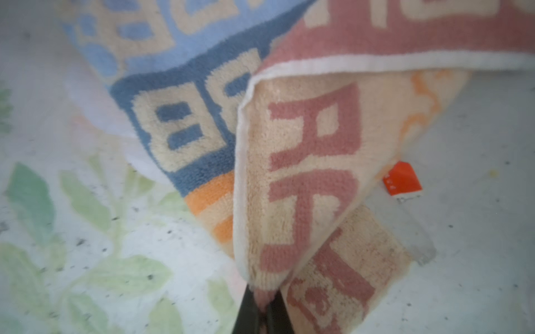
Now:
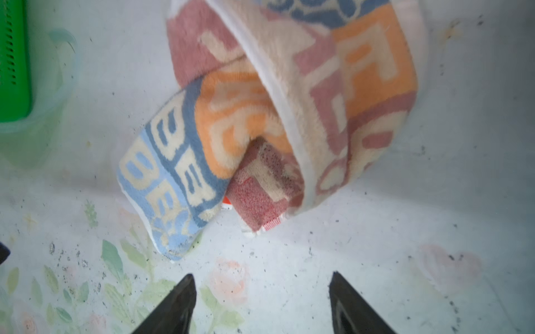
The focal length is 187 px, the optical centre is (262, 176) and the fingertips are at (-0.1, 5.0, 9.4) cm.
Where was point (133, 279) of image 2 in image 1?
[75, 245]
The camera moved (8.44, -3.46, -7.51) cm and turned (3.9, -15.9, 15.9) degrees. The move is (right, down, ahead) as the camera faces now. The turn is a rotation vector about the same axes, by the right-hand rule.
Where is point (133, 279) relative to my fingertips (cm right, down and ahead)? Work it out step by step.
Match in image 1: (75, 245)
Lens distortion: small
Corrected for the turn = (75, 245) rotated by (-3.9, 15.9, -15.9) degrees = (175, 281)
Shift in x = 175 - 133 = 42 px
Pixels from centre = 175 - 262 = -87 px
Depth = (focal length * move right - pixels from centre * move ahead) / shift = (187 * 8.44 - (-87) * (-7.51)) / 42 = (1578.28 - 653.37) / 42 = 924.91 / 42 = 22.0 cm
Right of the camera ≈ -15.1 cm
Down from the camera ≈ 11.2 cm
From the fingertips = (right, down, depth) - fingertips = (-15.1, 11.2, 22.0) - (-0.1, 5.0, 9.4) = (-15.0, 6.2, 12.6) cm
Would the fingertips close on that exact spot? no
